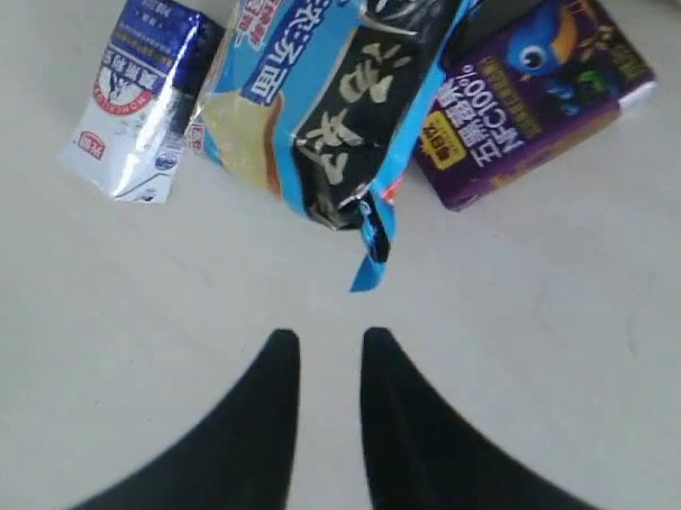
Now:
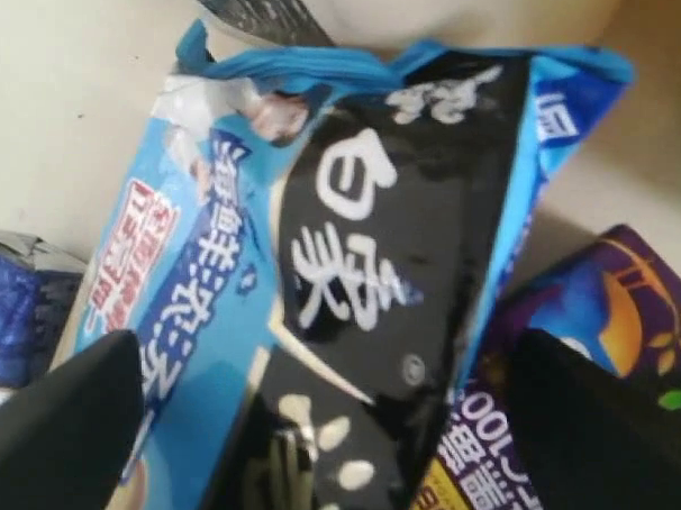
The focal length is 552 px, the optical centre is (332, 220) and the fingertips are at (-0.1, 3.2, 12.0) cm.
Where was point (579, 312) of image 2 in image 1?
[541, 32]
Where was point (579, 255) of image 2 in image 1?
out of view
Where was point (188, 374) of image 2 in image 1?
[307, 50]
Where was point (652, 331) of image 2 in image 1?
[581, 38]
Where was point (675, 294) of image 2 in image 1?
[599, 16]
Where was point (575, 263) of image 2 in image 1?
[545, 1]
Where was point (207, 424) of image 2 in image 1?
[320, 68]
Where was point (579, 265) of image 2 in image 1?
[546, 2]
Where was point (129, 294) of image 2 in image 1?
[266, 19]
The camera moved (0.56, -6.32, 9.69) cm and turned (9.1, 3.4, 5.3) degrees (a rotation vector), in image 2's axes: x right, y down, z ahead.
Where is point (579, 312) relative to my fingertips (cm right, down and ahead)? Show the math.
Match in image 1: (541, 32)
Lens distortion: small
With the camera's turn undone = (541, 32) rotated by (-9.1, -3.4, -5.3) degrees = (483, 112)
Shift in y = 112 − 312 = -200 px
Pixels from centre = 112 − 220 = -108 px
Depth = (focal length × move down − pixels from centre × move ahead) ÷ shift = (552 × (-6.32) − (-108) × 9.69) ÷ (-200) = (-3488.64 − (-1046.52)) ÷ (-200) = -2442.12 ÷ (-200) = 12.2 cm
Right of the camera = (x − centre x) × depth ÷ focal length = (579 − 332) × 12.2 ÷ 552 = 5.5 cm
Down from the camera = (y − centre y) × depth ÷ focal length = (312 − 220) × 12.2 ÷ 552 = 2.0 cm
From the fingertips = (right, down, depth) − fingertips = (5.5, 2.0, 12.2) − (-0.1, 3.2, 12.0) = (5.6, -1.2, 0.2) cm
Between the fingers? no
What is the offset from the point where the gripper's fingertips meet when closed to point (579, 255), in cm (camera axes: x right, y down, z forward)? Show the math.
Match in image 1: out of view, so can't triangulate
Depth ≈ 12.6 cm
Right of the camera = (x − centre x) × depth ÷ focal length = (579 − 332) × 12.6 ÷ 552 = 5.6 cm
Down from the camera = (y − centre y) × depth ÷ focal length = (255 − 220) × 12.6 ÷ 552 = 0.8 cm
From the fingertips = (right, down, depth) − fingertips = (5.6, 0.8, 12.6) − (-0.1, 3.2, 12.0) = (5.7, -2.4, 0.6) cm
Between the fingers? no
